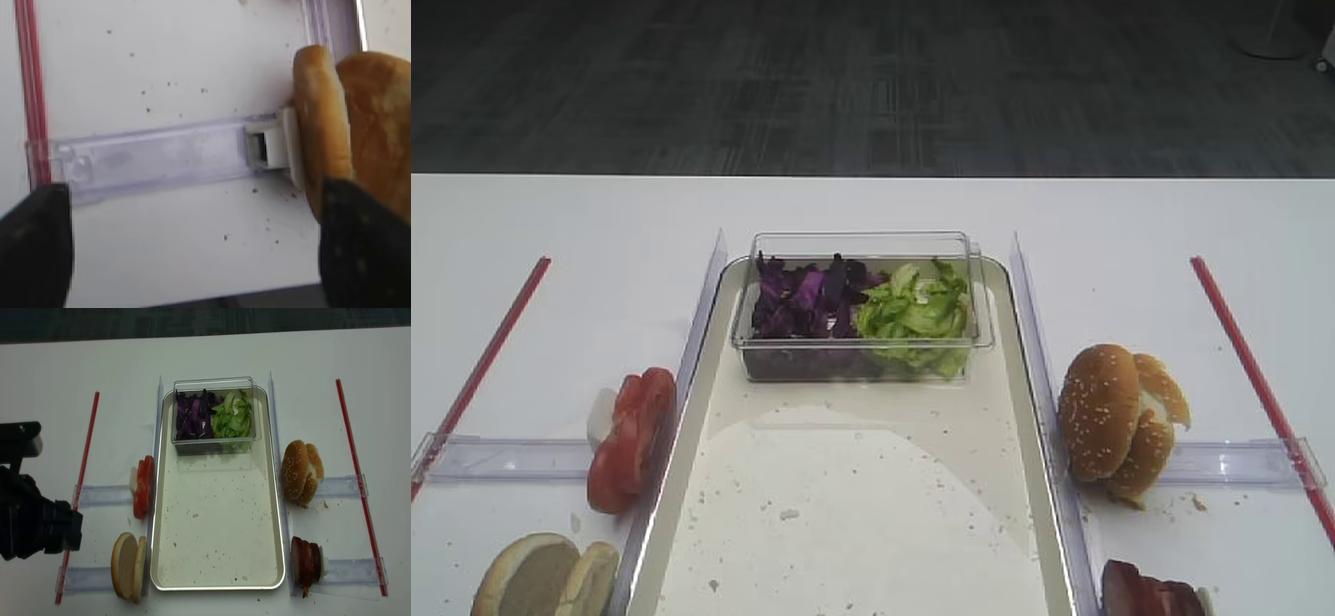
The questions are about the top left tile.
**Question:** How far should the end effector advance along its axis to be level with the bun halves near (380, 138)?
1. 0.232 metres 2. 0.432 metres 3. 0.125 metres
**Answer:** 3.

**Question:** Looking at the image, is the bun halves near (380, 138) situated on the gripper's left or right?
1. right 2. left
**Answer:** 1.

